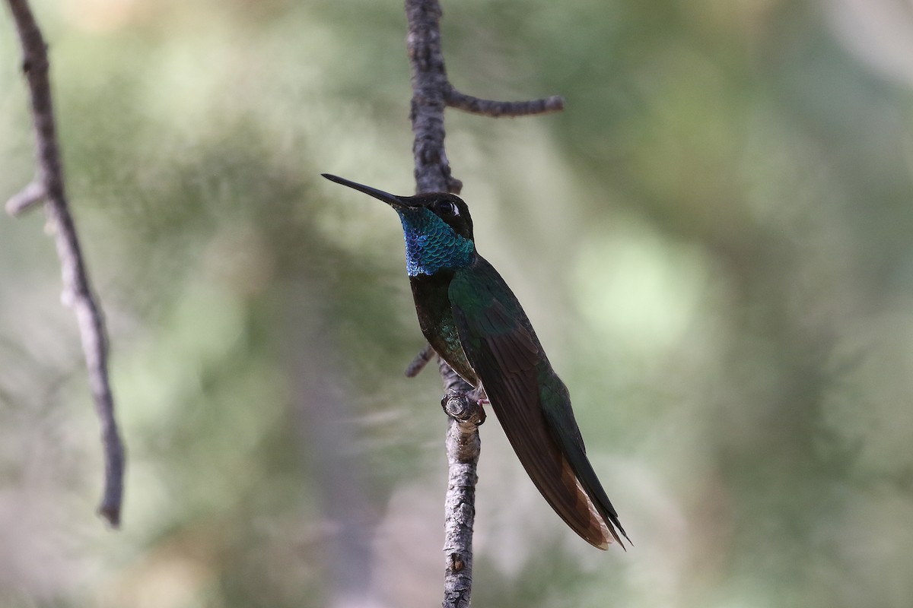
The distance from the camera to the small twig at (502,105) is 0.345 m.
The camera is separated from the hummingbird at (497,356) by 0.338 m.
The spot at pixel (427,286) lies at roughly 0.358 m from the camera.
